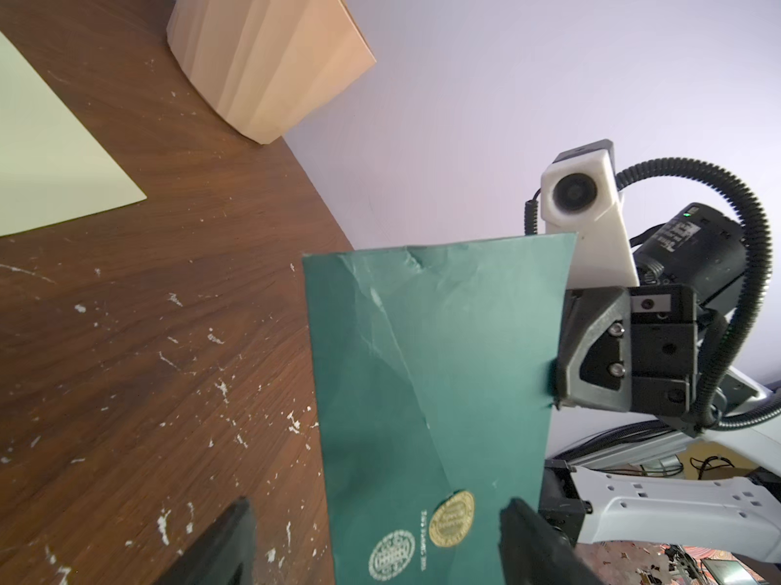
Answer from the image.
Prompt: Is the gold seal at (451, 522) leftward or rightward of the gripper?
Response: Right

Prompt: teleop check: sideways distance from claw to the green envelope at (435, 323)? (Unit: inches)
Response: Right: 0.8 in

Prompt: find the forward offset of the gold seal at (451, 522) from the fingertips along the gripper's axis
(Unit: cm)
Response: Approx. 2.3 cm

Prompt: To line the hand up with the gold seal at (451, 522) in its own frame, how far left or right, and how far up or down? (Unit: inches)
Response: Right: 1.2 in, down: 1.7 in

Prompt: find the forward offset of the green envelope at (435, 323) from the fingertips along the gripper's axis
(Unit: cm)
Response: Approx. 3.1 cm

